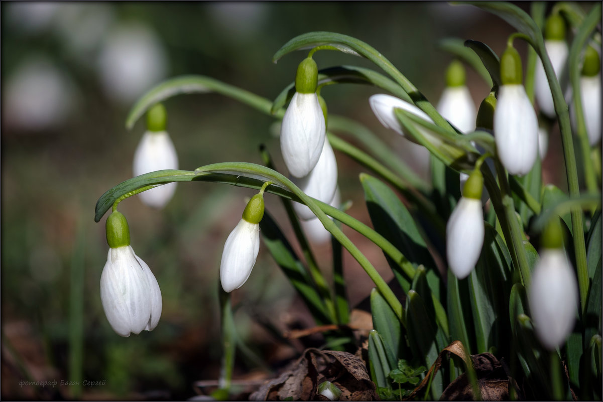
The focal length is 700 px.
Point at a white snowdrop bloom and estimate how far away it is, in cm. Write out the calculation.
Location: (465, 229)
Edge pixels: (458, 277), (476, 170)
Size in the image = √((476 − 458)² + (277 − 170)²) = 109 px
Real size ≈ 2.3 cm
Distance = focal length × real size ÷ size in the image = 700 × 2.3 ÷ 109 = 14.8 cm
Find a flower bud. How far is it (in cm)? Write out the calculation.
Location: (127, 284)
Edge pixels: (113, 213), (138, 333)
Size in the image = √((138 − 113)² + (333 − 213)²) = 123 px
Real size ≈ 3.0 cm
Distance = focal length × real size ÷ size in the image = 700 × 3.0 ÷ 123 = 17.1 cm
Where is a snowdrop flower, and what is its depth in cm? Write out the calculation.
Location: (553, 290)
Edge pixels: (553, 348), (555, 218)
Size in the image = √((555 − 553)² + (348 − 218)²) = 130 px
Real size ≈ 2.6 cm
Distance = focal length × real size ÷ size in the image = 700 × 2.6 ÷ 130 = 14.0 cm
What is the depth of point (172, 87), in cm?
21.9
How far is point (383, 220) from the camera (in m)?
0.209
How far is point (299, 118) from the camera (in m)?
0.172
